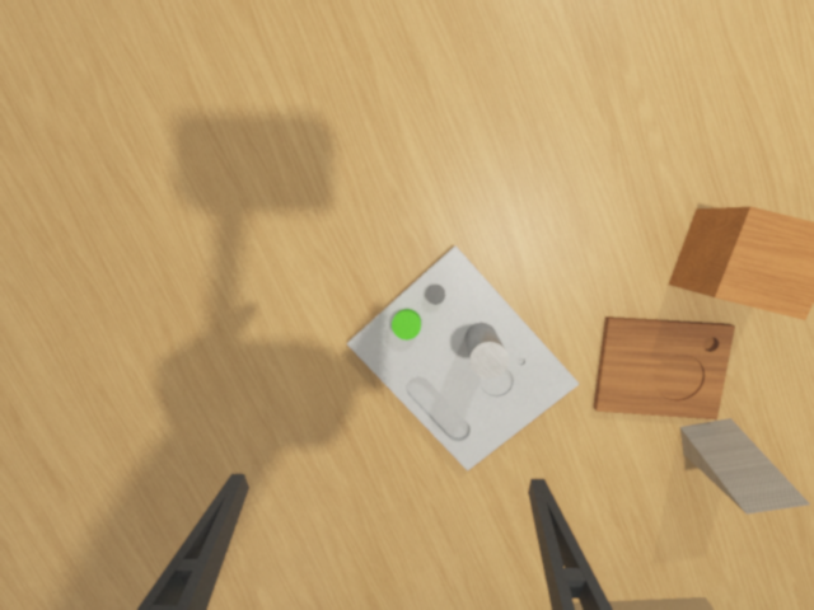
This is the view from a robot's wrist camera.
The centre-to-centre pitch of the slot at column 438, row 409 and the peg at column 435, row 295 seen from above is 104 millimetres.
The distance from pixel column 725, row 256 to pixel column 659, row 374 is 118 millimetres.
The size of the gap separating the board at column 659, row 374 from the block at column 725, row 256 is 19 millimetres.
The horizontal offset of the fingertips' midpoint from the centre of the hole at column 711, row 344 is 242 millimetres.
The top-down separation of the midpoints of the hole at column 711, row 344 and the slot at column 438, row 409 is 233 millimetres.
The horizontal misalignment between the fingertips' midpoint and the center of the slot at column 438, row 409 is 98 millimetres.
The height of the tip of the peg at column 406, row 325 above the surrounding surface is 12 millimetres.
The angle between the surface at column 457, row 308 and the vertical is 90°.
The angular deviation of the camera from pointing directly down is 12°.
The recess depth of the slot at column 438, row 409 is 8 millimetres.
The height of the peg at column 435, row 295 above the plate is 8 millimetres.
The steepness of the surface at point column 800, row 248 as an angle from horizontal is 0°.
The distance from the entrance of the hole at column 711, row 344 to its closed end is 8 millimetres.
